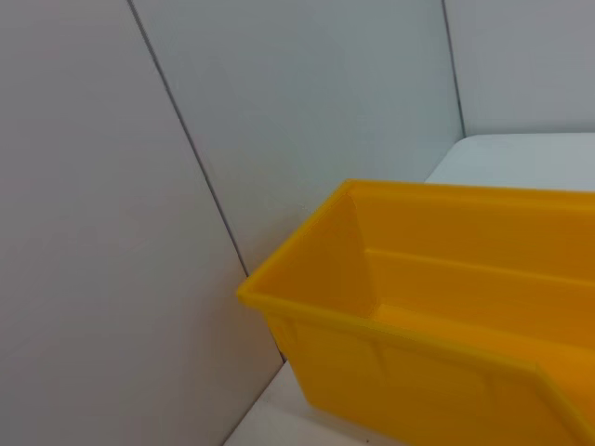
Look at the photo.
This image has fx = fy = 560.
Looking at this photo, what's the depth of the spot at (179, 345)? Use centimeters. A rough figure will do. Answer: About 37 cm
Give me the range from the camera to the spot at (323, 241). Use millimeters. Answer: About 398 mm
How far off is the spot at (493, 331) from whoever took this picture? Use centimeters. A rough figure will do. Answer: About 41 cm
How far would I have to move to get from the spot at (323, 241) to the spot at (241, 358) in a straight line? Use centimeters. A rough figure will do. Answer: About 11 cm
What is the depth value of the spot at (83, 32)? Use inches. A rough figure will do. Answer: About 12 in
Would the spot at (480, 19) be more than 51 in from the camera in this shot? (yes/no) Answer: No
